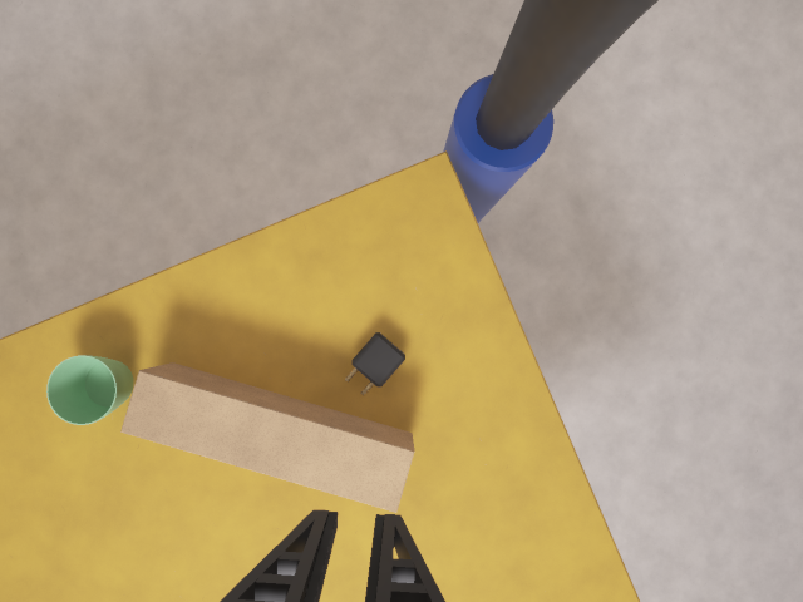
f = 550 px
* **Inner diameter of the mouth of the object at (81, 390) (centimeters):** 5.6 cm
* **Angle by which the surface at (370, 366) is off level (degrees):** 1 deg
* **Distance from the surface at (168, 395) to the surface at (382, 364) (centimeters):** 17.5 cm
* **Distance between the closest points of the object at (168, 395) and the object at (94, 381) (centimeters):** 2.1 cm
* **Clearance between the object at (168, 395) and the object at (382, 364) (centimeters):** 2.2 cm
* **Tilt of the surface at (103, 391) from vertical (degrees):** 90 deg
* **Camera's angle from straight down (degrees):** 1 deg
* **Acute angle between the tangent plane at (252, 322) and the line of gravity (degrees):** 90 deg
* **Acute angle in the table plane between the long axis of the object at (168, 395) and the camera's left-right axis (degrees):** 16 deg
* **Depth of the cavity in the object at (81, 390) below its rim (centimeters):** 4.3 cm
